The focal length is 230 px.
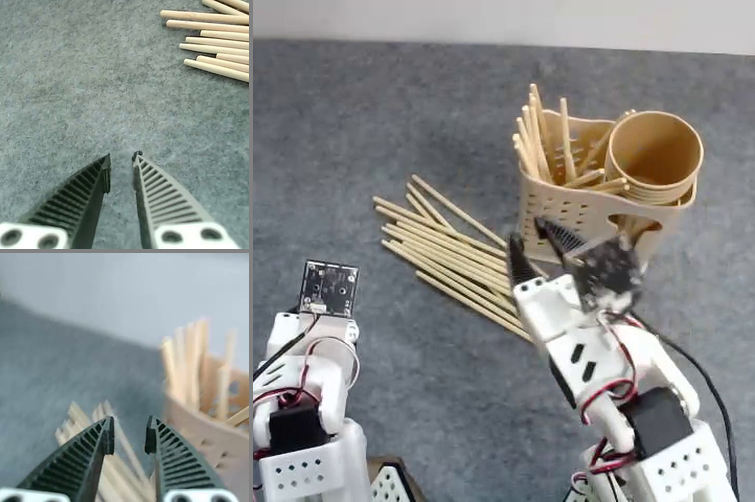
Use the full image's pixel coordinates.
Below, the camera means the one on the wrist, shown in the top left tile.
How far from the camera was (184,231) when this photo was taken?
78 mm

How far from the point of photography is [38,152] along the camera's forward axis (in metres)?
0.20

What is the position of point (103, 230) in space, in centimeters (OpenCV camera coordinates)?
(-1.5, 7.2, 16.0)

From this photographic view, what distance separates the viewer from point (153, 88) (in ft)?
0.62

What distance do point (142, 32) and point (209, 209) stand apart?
6.15 inches

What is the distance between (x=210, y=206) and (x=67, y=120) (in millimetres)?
129

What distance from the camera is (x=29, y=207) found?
0.602 feet

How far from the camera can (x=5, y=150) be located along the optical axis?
213 millimetres

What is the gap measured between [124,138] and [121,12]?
0.431 feet

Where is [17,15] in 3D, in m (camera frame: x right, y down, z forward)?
(-0.134, -0.135, 0.288)

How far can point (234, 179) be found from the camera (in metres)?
0.15

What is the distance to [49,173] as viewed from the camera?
189 millimetres

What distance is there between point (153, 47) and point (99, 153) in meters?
0.10

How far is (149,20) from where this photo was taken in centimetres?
21.6

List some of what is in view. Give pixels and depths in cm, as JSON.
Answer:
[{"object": "loose chopsticks", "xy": [231, 49], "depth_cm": 17.5}]

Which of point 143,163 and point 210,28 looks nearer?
point 143,163

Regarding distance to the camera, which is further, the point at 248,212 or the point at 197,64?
the point at 197,64

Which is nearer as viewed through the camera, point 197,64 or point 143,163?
point 143,163
